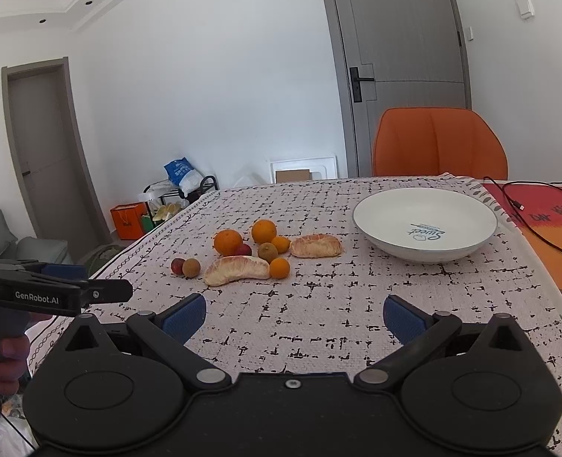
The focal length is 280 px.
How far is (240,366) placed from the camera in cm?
21.9

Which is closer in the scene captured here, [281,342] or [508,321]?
[508,321]

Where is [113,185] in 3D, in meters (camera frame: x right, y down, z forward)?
(-1.718, -0.433, 2.447)

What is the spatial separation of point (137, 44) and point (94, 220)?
1.754 metres

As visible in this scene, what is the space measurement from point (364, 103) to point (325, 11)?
689mm

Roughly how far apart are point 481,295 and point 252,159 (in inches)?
74.30

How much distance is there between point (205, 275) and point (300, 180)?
160.5cm

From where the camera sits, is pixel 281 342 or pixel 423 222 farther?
pixel 423 222

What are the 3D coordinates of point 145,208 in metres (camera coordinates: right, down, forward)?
(-1.197, -0.172, 2.247)

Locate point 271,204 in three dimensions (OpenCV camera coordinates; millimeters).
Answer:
(-20, -48, 560)

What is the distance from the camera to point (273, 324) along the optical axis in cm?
26.4

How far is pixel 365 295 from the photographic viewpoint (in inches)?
10.88

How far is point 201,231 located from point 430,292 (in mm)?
387

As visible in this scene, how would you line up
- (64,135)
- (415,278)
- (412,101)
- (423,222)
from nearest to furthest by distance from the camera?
(415,278), (423,222), (412,101), (64,135)

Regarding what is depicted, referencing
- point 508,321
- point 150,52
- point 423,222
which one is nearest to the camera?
point 508,321

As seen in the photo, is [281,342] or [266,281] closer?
[281,342]

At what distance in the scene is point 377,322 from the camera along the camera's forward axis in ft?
0.778

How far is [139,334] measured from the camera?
72 millimetres

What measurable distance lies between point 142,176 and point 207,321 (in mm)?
2414

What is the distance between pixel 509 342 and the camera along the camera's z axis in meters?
0.059

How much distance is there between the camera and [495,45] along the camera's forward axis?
83.6cm

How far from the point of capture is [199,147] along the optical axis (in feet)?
6.720

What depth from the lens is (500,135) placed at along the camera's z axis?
41.32 inches
